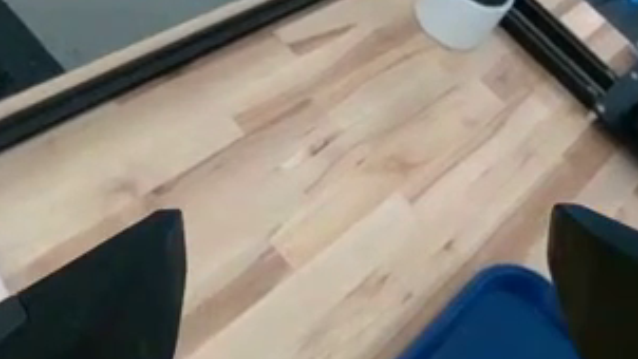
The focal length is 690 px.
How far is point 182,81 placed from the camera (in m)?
0.67

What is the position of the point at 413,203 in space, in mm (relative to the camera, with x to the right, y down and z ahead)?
(94, 23, 697)

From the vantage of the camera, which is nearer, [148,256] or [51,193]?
[148,256]

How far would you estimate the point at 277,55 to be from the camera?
73.1cm

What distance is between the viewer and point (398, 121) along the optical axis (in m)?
0.75

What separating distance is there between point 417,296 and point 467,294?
0.05m

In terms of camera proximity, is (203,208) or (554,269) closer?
(554,269)

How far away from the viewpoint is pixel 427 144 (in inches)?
29.39

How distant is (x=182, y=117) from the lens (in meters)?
0.65

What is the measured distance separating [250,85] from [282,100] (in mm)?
36

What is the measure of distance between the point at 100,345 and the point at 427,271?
605 mm

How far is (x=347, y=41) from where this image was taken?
78.2cm

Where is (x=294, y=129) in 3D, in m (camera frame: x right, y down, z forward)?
(-0.025, -0.051, 0.688)

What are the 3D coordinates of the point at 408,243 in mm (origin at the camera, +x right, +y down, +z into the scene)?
(86, 61, 669)

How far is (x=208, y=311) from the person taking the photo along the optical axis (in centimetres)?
56.2

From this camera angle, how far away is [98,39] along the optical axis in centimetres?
172.9

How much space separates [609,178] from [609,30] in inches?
11.01

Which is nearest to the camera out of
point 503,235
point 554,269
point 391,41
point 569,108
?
point 554,269

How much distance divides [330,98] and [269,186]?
139 millimetres

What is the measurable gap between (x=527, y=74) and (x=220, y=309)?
519mm

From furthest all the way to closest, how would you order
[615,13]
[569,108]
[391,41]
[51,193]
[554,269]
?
1. [615,13]
2. [569,108]
3. [391,41]
4. [51,193]
5. [554,269]

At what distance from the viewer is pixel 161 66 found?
2.146 feet

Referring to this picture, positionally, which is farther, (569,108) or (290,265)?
(569,108)
